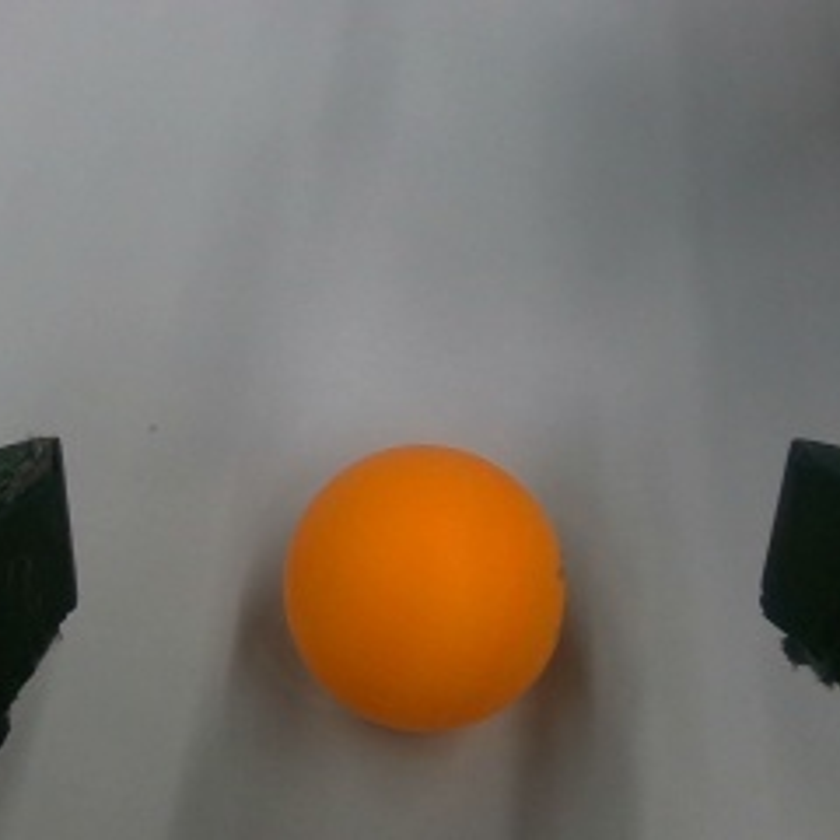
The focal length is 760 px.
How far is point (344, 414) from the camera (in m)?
0.15
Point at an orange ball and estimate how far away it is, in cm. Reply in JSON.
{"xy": [425, 589], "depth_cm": 9.4}
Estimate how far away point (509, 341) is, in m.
0.15
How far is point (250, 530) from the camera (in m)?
0.14
